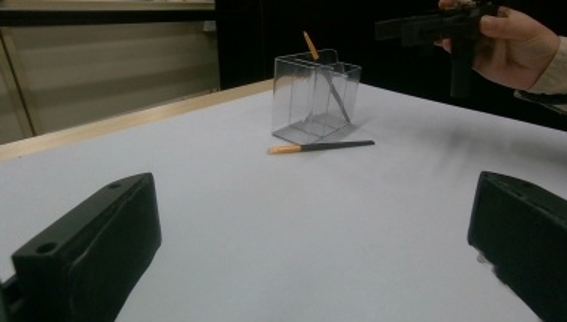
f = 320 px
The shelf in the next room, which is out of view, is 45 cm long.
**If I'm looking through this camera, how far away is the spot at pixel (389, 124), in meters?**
The camera sees the spot at pixel (389, 124) at a depth of 0.497 m.

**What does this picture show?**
It shows a robot gripper's view of a white table with a clear divided container, two slim sticks with orange tips, and a hand holding a dark device.

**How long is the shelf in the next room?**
The shelf in the next room is 45 cm long.

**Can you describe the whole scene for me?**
A clear plastic holder stands on a white tabletop with a slim brush-like stick inside it, and a similar stick with a dark handle and an orange tip lies in front. Two dark gripper fingers come in from the left and right edges. At the upper right, a hand is holding a dark device against a black background.

